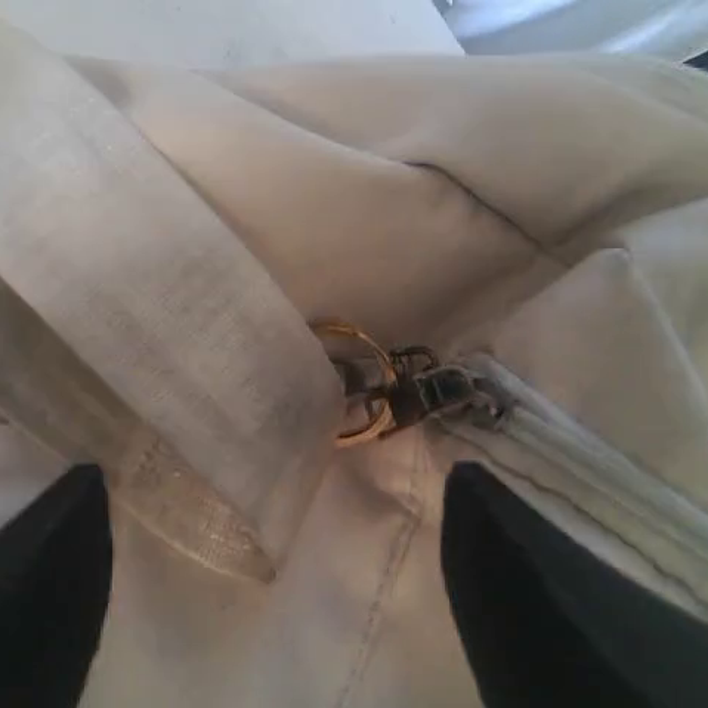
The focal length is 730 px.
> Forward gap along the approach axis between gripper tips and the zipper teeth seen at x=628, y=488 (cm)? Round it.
2 cm.
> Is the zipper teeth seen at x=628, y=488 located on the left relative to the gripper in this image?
No.
